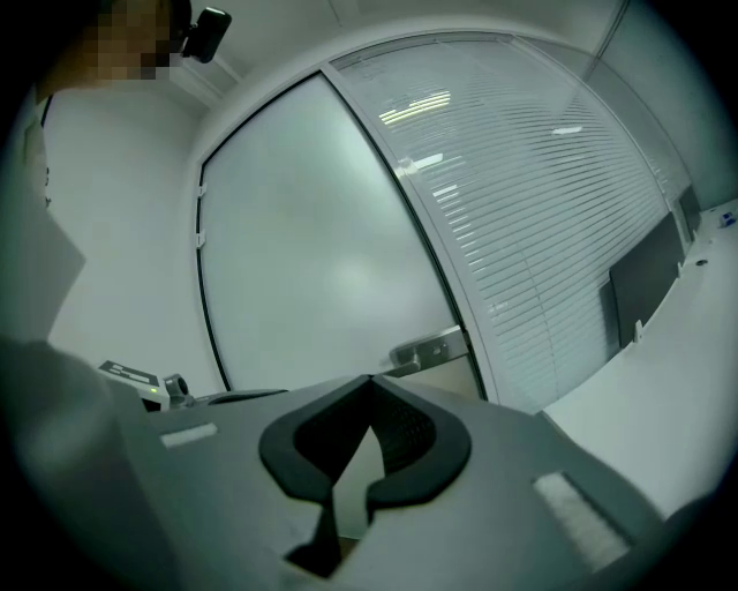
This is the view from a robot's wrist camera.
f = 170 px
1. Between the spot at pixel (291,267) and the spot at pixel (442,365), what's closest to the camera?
the spot at pixel (442,365)
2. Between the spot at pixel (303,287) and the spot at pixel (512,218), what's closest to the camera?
the spot at pixel (512,218)
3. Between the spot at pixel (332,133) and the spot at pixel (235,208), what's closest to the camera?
the spot at pixel (332,133)
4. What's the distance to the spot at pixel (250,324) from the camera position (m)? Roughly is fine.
0.51 meters
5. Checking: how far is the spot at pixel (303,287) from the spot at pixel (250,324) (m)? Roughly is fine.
0.26 meters
